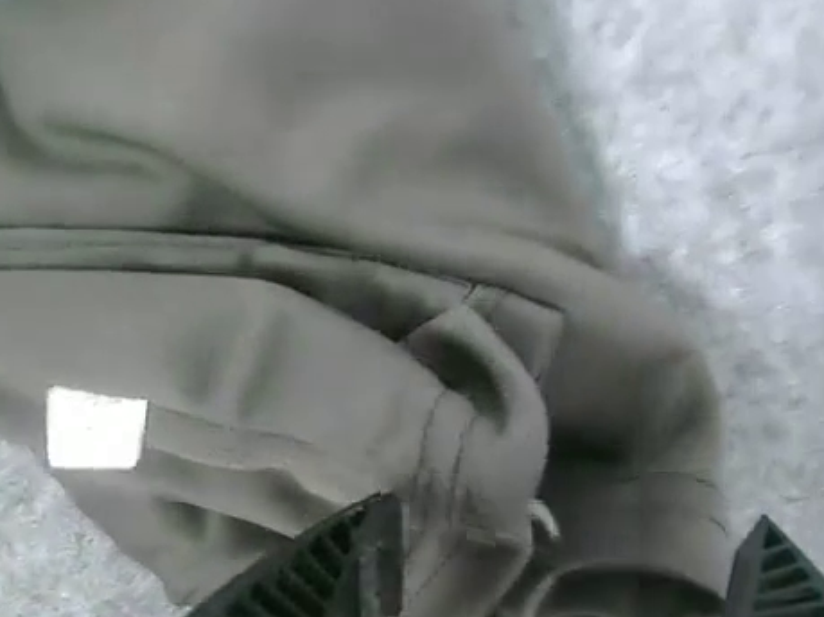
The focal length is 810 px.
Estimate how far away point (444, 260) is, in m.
0.15
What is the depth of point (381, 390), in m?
0.14
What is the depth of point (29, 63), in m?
0.14
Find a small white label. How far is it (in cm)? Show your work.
Location: (97, 429)
Edges: (46, 427), (145, 431)
Apparent size = √((145 - 46)² + (431 - 427)²) = 99 px
Actual size ≈ 1.9 cm
Depth = focal length · actual size / apparent size = 810 · 1.9 / 99 = 15.5 cm
